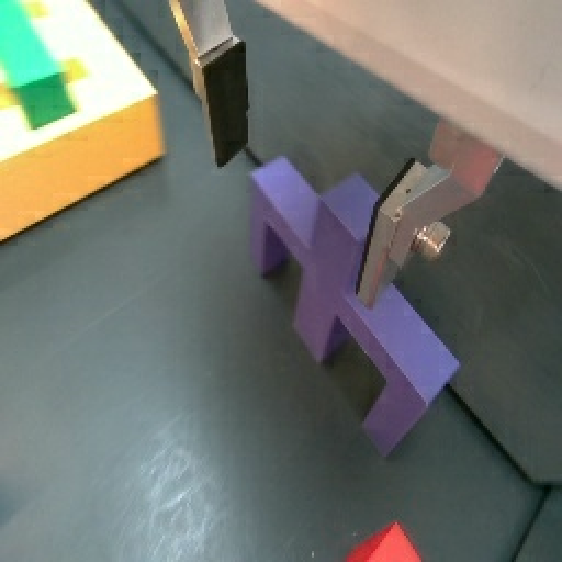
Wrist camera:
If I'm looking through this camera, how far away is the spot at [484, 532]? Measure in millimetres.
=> About 210 millimetres from the camera.
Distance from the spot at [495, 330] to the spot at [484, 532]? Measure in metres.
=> 0.096 metres
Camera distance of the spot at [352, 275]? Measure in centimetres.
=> Roughly 19.1 centimetres.
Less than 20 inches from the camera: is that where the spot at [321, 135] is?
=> yes
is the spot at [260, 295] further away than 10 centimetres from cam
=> yes
